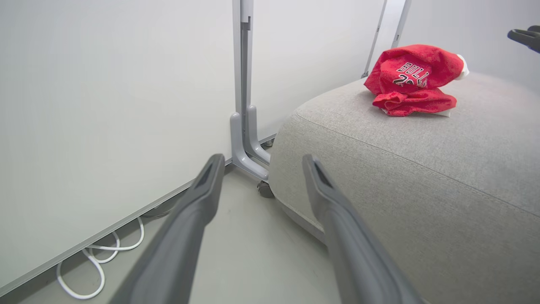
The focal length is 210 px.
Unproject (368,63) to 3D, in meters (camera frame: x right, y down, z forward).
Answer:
(0.678, -0.557, 1.380)

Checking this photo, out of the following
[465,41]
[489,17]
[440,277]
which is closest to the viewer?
[440,277]

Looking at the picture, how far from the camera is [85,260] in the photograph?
18.71 inches

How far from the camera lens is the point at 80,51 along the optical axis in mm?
322

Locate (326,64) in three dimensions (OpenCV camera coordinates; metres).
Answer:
(0.269, -0.377, 0.960)

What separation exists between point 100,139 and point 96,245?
0.969 ft

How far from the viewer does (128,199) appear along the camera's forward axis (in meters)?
0.483

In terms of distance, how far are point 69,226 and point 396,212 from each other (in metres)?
0.614

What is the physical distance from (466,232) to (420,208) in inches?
2.26

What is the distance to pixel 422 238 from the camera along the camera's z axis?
0.965ft

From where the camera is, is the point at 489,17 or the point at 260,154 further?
the point at 489,17

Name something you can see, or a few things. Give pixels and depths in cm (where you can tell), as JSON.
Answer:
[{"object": "white cable", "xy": [101, 258]}, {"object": "grey seat", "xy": [400, 168], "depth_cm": 30.5}]

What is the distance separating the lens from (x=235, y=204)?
0.651 meters

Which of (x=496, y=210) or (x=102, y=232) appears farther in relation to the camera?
(x=102, y=232)

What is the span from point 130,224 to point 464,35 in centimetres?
165.1

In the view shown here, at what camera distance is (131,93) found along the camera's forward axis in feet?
1.332

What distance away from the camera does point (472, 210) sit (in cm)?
25.3

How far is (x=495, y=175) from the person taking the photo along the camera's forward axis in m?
0.258
